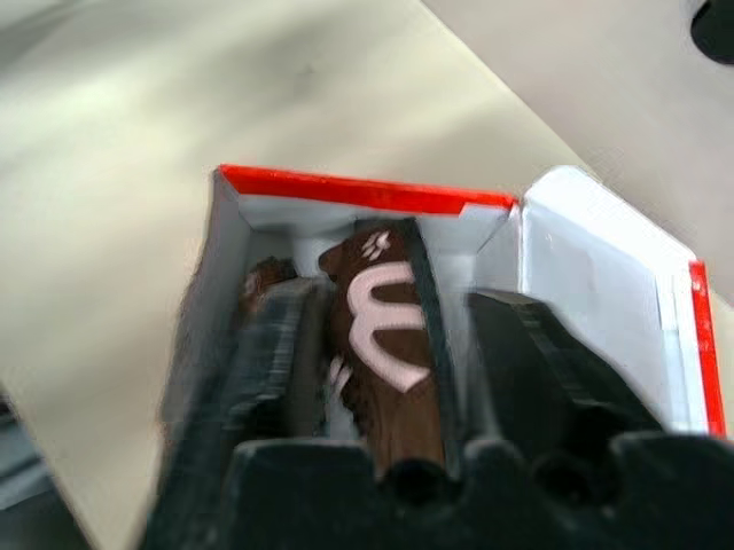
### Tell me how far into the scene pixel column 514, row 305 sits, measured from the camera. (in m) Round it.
It's roughly 0.08 metres from the lens.

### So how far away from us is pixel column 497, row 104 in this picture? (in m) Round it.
Pixel column 497, row 104 sits about 0.30 metres away.

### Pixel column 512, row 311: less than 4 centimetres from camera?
no

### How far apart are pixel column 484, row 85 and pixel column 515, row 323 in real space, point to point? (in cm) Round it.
About 27 centimetres, straight-line.

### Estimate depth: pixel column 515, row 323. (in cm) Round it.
It's about 8 centimetres away.

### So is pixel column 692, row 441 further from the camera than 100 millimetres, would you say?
no

